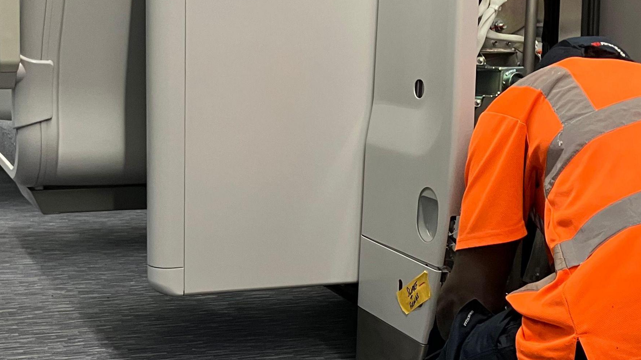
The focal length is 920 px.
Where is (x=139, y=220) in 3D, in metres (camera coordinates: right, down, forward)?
(-0.78, 0.18, 3.90)

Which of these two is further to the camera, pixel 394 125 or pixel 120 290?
pixel 120 290

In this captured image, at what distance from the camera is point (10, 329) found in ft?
8.15

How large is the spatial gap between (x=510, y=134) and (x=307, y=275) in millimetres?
658

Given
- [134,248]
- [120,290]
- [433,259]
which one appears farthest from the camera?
[134,248]

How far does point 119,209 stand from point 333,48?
0.91 meters

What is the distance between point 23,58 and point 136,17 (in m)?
0.33

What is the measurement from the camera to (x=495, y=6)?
2.32 meters

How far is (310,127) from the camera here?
2.13 metres

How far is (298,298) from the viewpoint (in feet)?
9.43

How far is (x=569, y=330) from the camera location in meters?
1.56

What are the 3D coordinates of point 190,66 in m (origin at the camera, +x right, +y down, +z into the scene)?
(-0.28, -0.25, 1.97)

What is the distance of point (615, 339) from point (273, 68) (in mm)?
945

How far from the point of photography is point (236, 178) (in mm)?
2080

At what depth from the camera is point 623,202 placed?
1.54m

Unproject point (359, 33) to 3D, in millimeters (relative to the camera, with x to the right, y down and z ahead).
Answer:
(89, -340, 2136)

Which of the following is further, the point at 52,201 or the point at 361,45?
the point at 52,201

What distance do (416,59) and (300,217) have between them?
0.46 m

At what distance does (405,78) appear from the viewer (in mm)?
2037

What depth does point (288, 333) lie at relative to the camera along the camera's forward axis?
2.55 metres

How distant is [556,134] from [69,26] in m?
1.36

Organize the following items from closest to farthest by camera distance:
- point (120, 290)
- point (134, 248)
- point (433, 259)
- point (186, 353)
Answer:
point (433, 259) < point (186, 353) < point (120, 290) < point (134, 248)
